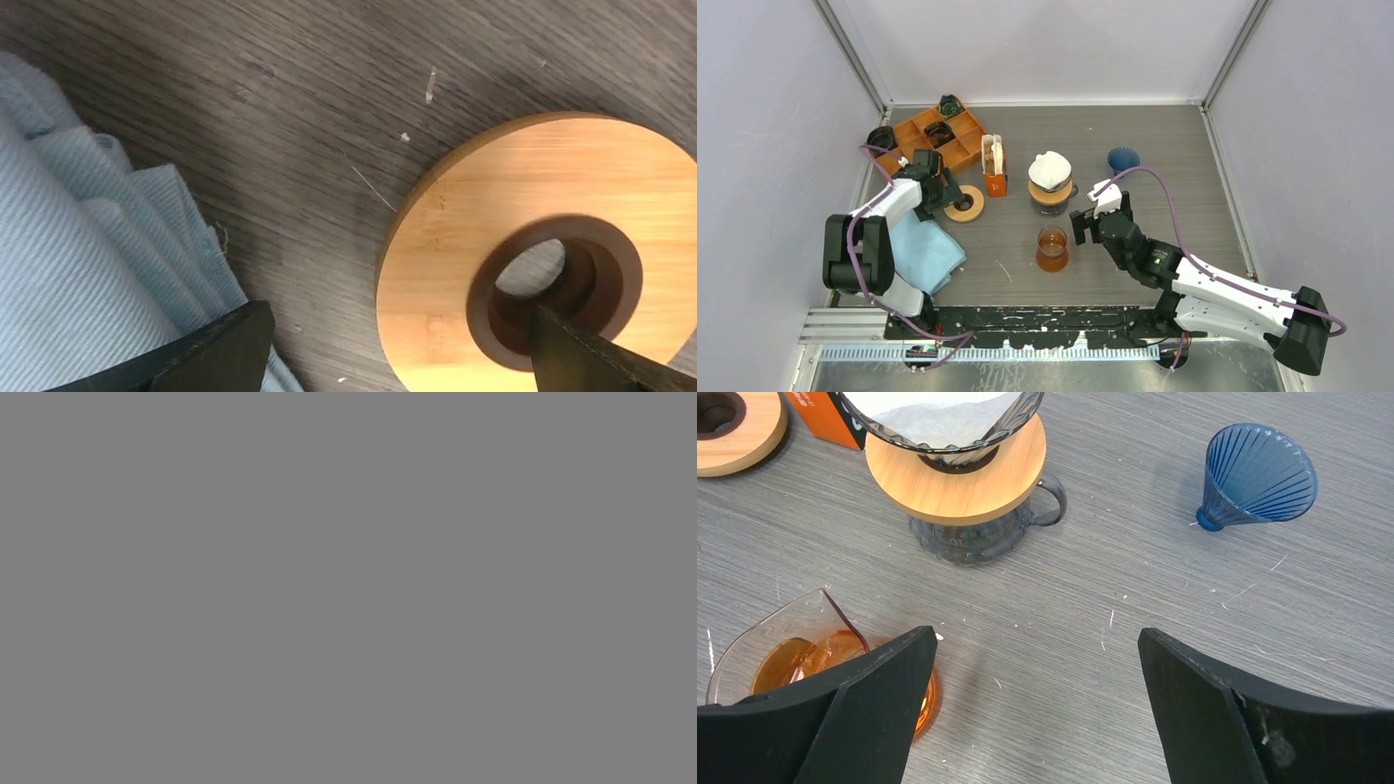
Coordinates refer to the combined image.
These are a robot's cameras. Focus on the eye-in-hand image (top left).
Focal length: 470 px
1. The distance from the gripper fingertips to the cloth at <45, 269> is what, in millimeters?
91 millimeters
